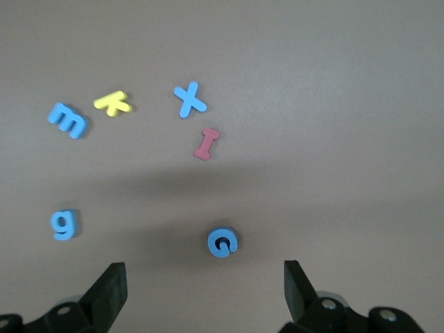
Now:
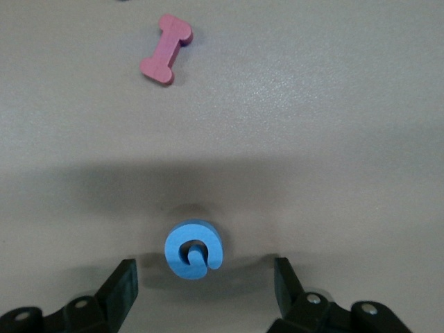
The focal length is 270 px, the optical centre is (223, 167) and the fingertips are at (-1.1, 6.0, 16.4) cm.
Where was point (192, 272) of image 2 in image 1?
[221, 253]
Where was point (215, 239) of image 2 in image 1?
[233, 236]
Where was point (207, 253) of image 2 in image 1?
[229, 244]
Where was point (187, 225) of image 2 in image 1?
[219, 229]
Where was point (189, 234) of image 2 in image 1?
[220, 234]
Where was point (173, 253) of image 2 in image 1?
[212, 243]
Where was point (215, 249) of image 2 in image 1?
[233, 241]
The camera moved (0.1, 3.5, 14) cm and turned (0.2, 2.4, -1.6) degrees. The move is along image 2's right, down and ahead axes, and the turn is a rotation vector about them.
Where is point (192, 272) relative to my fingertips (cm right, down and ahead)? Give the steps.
Match in image 1: (221, 253)
Lens distortion: small
Corrected for the turn = (221, 253) rotated by (-0.2, -2.4, 1.6) degrees = (207, 254)
Parallax in y = 254 - 272 = -18 px
Pixels from centre = 254 - 167 = 87 px
Depth = (focal length × move down - pixels from centre × move ahead) / parallax = (270 × 3.5 - 87 × 14) / (-18) = (945 - 1218) / (-18) = -273 / (-18) = 15.2 cm
Right of the camera = (x - centre x) × depth / focal length = (192 - 223) × 15.2 / 270 = -1.7 cm
Down from the camera = (y - centre y) × depth / focal length = (272 - 167) × 15.2 / 270 = 5.9 cm
Offset = (right, down, depth) - fingertips = (-1.7, 5.9, 15.2) - (-1.1, 6.0, 16.4) = (-0.6, -0.1, -1.2) cm
If I closed now, would that point be between the fingertips? yes
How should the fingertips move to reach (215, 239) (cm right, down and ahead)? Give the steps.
Match in image 1: (233, 236)
Lens distortion: small
Corrected for the turn = (233, 236) rotated by (-0.2, -2.4, 1.6) degrees = (220, 237)
Parallax in x = 220 - 215 = 5 px, too small to triangulate
Depth ≈ 14.5 cm
Right of the camera = (x - centre x) × depth / focal length = (215 - 223) × 14.5 / 270 = -0.4 cm
Down from the camera = (y - centre y) × depth / focal length = (239 - 167) × 14.5 / 270 = 3.9 cm
Offset = (right, down, depth) - fingertips = (-0.4, 3.9, 14.5) - (-1.1, 6.0, 16.4) = (0.7, -2.1, -1.9) cm
If I closed now, would that point be between the fingertips? no
